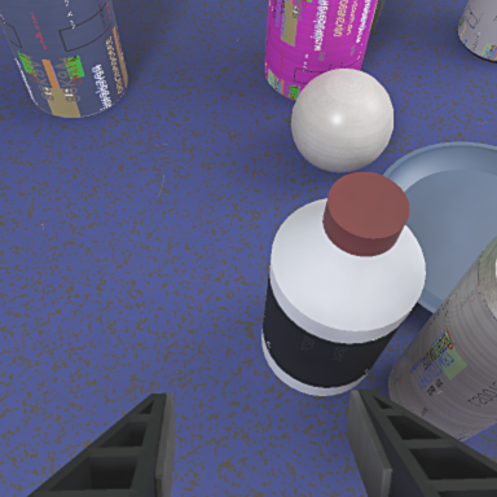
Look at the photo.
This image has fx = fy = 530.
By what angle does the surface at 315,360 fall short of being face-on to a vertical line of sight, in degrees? 90
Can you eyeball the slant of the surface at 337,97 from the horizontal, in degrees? 24
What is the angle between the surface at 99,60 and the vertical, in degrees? 0
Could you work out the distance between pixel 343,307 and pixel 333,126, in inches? 6
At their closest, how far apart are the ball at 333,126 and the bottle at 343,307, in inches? 3
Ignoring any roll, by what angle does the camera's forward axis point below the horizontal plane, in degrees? 59
